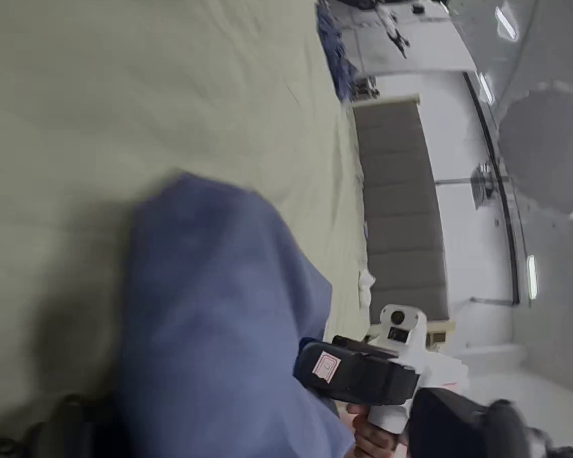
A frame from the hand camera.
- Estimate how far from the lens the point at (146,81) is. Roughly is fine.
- 0.1 meters
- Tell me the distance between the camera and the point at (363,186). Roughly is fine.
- 1.3 meters
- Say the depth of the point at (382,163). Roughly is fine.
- 1.3 meters
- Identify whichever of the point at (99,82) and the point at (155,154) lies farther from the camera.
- the point at (155,154)
